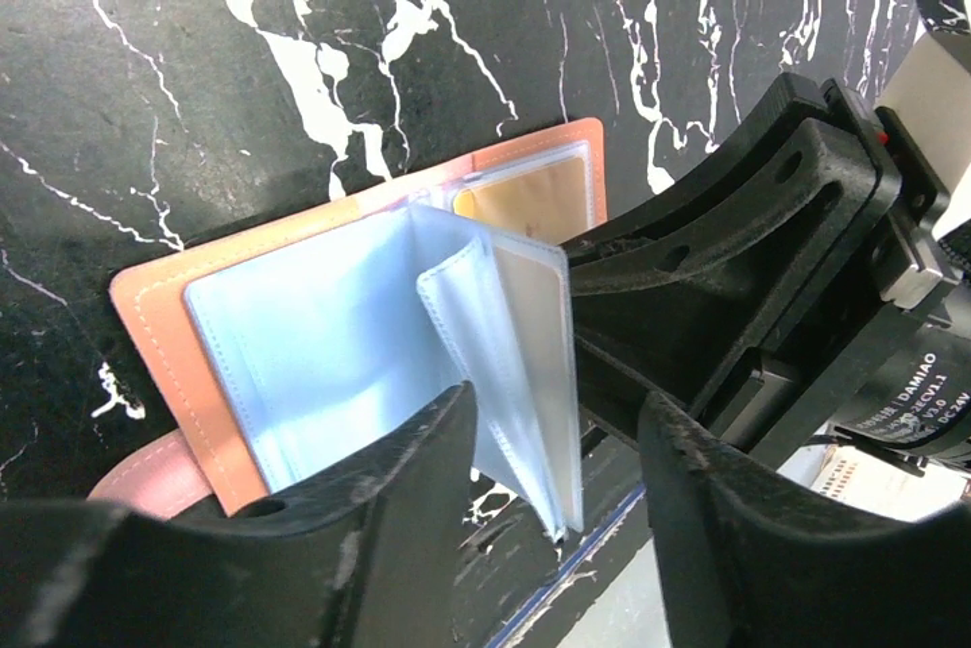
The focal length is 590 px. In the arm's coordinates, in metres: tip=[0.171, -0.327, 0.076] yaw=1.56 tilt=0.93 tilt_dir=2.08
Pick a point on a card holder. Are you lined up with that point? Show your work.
Card holder: at (410, 303)
Going straight down, the gripper lands at: (407, 328)
Offset right in the picture ≈ -0.001 m
Offset up in the picture ≈ 0.011 m
Picture right, in the arm's axes = (cos(yaw), sin(yaw)) = (cos(1.56), sin(1.56)) = (0.011, 1.000)
Picture up, in the arm's axes = (-sin(yaw), cos(yaw)) = (-1.000, 0.011)
Move = offset right * picture right + offset up * picture up = -0.001 * (0.011, 1.000) + 0.011 * (-1.000, 0.011) = (-0.011, -0.001) m
Target = tip + move = (0.171, -0.327) + (-0.011, -0.001) = (0.160, -0.328) m
Distance to move = sqrt((-0.011)^2 + (-0.001)^2) = 0.011 m
Lined up (within 0.02 m)? 0.011 < 0.02, so yes
